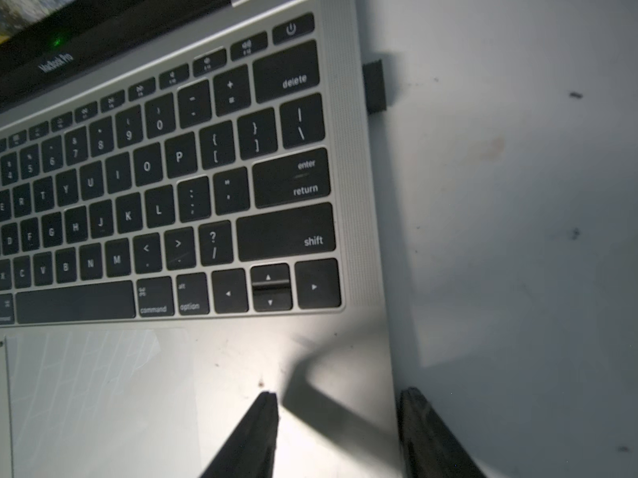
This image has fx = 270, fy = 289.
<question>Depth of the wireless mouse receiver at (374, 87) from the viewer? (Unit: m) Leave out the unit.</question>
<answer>0.094</answer>
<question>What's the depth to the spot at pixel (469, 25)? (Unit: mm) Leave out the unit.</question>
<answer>90</answer>
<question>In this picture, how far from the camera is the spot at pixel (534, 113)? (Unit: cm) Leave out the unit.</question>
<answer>8.3</answer>
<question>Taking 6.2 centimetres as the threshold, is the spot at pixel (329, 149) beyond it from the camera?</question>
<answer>yep</answer>
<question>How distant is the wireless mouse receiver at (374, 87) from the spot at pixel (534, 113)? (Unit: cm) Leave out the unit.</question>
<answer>5.2</answer>
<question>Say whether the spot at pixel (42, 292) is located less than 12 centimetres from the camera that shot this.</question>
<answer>nope</answer>
